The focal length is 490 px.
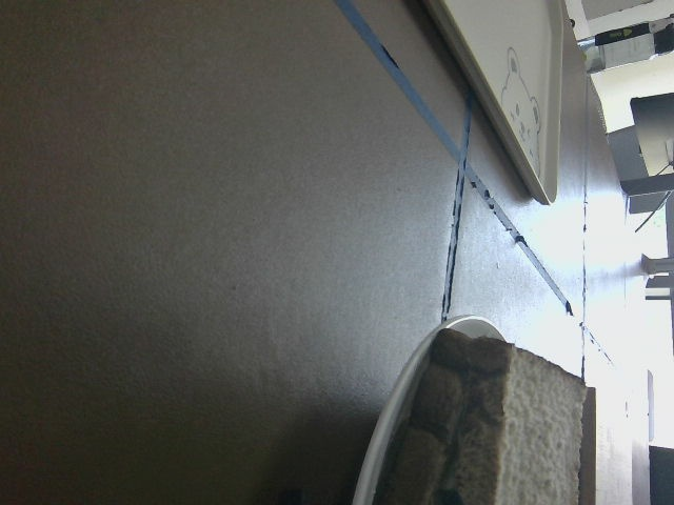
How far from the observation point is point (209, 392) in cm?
14.5

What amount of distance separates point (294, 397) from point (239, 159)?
0.278 ft

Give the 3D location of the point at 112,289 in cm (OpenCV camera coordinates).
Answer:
(-5.7, 0.9, 12.3)

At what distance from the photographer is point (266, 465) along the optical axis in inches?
6.36

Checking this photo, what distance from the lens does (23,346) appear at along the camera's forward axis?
0.348ft

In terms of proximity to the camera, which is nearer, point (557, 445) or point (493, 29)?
point (557, 445)

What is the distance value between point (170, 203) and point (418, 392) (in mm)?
117

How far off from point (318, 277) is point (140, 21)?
0.103m

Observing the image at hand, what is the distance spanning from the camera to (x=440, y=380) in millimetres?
186

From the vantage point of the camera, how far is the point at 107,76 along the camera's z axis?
4.94 inches

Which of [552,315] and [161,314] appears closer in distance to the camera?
[161,314]

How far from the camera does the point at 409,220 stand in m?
0.253

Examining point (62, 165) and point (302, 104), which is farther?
point (302, 104)

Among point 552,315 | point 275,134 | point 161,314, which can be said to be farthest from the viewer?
point 552,315

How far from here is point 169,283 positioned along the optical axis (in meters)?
0.136

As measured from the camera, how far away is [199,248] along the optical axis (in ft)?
0.476

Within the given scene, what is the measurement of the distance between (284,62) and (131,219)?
0.089 m

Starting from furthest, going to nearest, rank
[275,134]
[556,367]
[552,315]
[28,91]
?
[552,315], [556,367], [275,134], [28,91]

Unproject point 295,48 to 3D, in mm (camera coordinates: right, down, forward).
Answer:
(-16, -79, 187)

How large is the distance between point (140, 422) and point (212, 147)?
3.21 inches

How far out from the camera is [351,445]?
200mm

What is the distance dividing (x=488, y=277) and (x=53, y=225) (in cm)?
28.7

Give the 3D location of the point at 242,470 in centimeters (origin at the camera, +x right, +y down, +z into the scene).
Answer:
(-3.0, 6.7, 15.3)
